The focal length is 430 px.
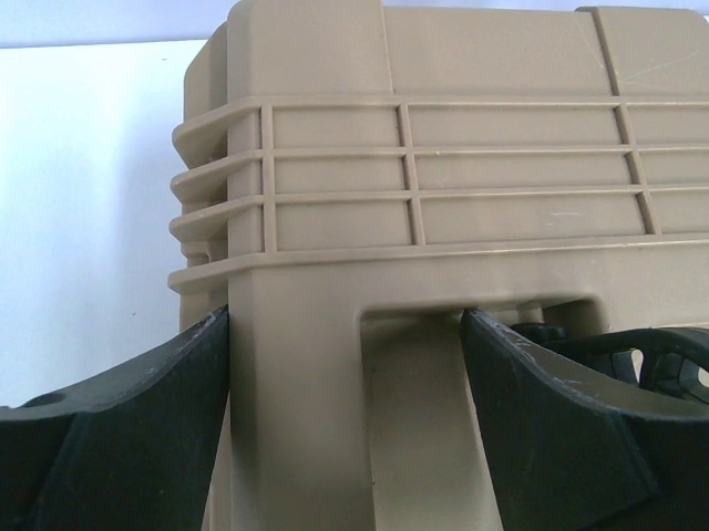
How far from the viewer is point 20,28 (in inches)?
14.18

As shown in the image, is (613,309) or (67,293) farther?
(67,293)

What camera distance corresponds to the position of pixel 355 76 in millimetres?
154

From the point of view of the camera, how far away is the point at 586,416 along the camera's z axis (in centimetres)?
7.1

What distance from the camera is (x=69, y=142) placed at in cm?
35.4

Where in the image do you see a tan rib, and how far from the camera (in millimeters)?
[246, 262], 134 millimeters

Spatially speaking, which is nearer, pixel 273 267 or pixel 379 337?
pixel 273 267

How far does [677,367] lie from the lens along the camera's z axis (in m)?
0.116

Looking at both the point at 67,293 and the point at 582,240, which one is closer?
the point at 582,240

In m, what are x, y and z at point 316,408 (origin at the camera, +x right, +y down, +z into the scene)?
(-0.012, 0.041, 0.128)

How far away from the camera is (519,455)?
0.101 meters

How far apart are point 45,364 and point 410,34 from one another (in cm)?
32.9

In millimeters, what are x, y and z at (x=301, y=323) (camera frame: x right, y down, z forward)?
(-17, 17, 132)

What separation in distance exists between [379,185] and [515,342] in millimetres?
68

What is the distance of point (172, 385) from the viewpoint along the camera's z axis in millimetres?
94

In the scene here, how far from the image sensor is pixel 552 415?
0.083 metres

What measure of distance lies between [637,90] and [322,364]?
16.0 cm

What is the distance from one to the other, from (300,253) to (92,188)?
296 millimetres
